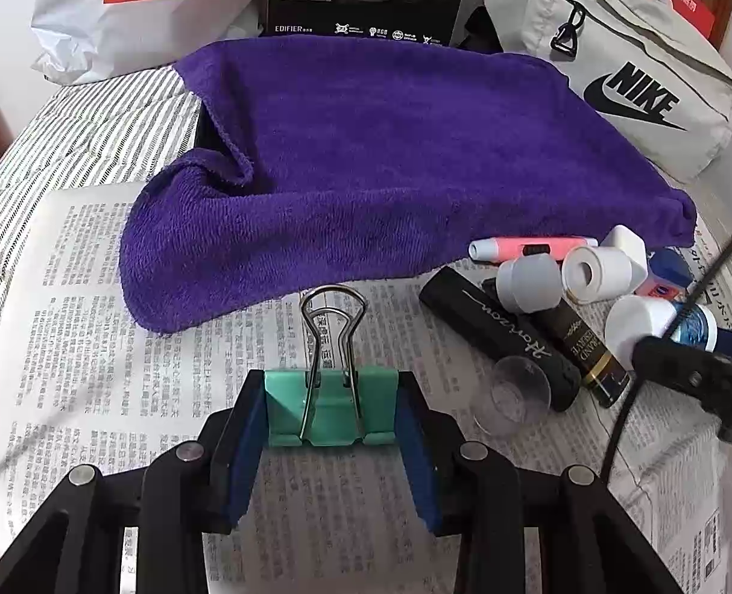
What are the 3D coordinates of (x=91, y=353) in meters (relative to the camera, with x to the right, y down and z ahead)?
(-0.107, 0.023, 0.115)

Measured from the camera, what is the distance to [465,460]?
73mm

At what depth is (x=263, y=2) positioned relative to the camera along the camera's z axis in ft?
0.938

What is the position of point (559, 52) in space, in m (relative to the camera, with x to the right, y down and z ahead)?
(0.214, -0.255, 0.291)

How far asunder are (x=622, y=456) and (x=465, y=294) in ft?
0.349

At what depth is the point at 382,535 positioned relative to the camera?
0.099 m

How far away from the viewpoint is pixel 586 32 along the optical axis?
263mm

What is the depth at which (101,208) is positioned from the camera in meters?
0.153

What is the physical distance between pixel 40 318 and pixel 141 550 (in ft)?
0.434

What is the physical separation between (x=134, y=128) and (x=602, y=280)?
302 mm

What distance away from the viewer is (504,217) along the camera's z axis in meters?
0.157

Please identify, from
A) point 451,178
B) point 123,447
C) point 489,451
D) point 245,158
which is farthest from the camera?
point 451,178

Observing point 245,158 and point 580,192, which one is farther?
point 580,192

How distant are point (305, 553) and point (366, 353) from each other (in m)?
0.076

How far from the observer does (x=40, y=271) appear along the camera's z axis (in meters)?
0.126

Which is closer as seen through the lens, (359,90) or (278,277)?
(278,277)

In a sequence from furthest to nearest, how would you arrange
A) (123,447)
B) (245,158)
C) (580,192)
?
(580,192)
(245,158)
(123,447)

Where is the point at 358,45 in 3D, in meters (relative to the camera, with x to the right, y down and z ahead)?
(-0.001, -0.206, 0.253)

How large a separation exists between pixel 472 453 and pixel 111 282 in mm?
152

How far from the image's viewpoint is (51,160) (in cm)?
17.6

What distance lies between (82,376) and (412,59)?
0.324m

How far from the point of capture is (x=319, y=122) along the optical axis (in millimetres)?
218

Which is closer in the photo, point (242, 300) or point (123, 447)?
point (123, 447)
